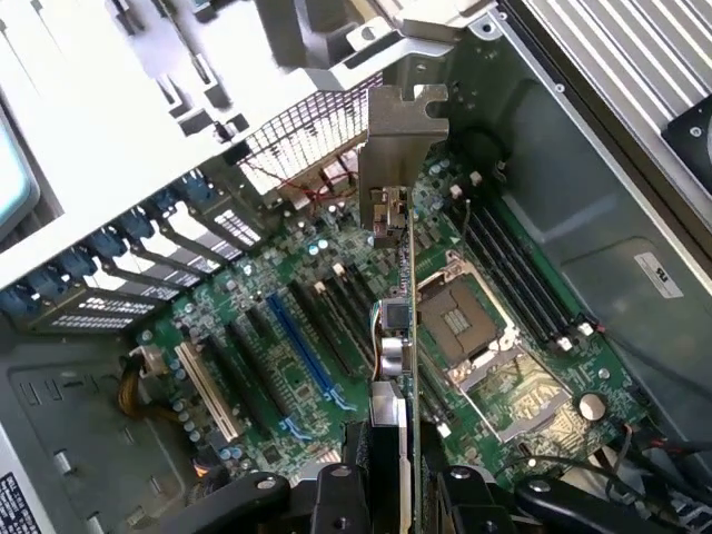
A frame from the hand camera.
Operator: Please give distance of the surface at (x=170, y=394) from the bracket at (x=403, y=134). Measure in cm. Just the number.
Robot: 32
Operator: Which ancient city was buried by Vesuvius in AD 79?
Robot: Pompeii was buried by the eruption of Vesuvius in AD 79.
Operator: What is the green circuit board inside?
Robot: A metal computer case
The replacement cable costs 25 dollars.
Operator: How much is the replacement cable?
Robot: 25 dollars
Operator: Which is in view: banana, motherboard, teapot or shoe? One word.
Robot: Motherboard
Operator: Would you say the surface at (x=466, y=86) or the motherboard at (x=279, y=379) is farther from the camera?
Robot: motherboard at (x=279, y=379)
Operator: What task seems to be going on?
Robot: Installing or removing an expansion card
